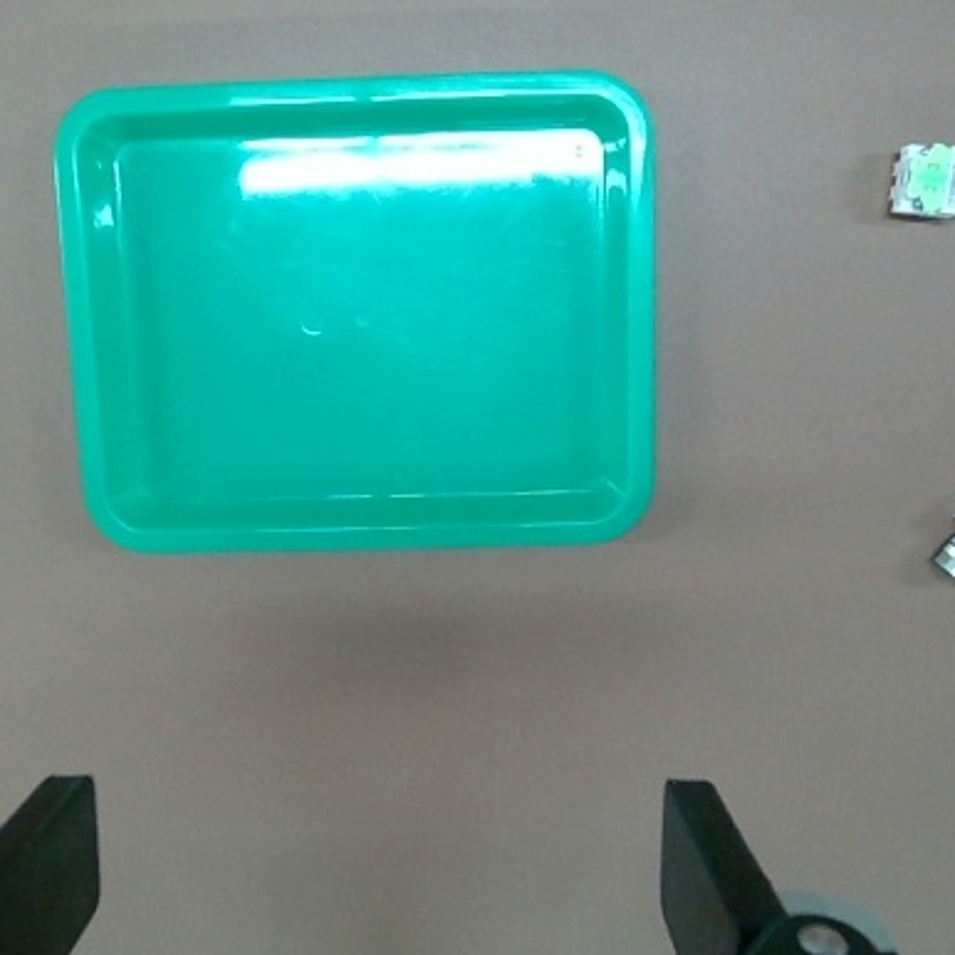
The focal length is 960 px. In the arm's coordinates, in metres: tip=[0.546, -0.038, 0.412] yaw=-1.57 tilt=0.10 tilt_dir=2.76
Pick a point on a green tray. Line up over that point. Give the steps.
Green tray: pixel (362, 303)
Spot straight below the gripper: (451, 416)
Offset right in the image ≈ -0.051 m
Offset up in the image ≈ 0.068 m
Image right, in the arm's axes = (cos(yaw), sin(yaw)) = (cos(-1.57), sin(-1.57)) = (0.001, -1.000)
Image up, in the arm's axes = (-sin(yaw), cos(yaw)) = (1.000, 0.001)
Move = offset right × image right + offset up × image up = -0.051 × (0.001, -1.000) + 0.068 × (1.000, 0.001) = (0.068, 0.051) m
New position = tip + move = (0.546, -0.038) + (0.068, 0.051) = (0.614, 0.013) m
Length of the move = √(0.068² + 0.051²) = 0.085 m
Lined up already (within 0.02 m)? 0.085 ≥ 0.02, so no
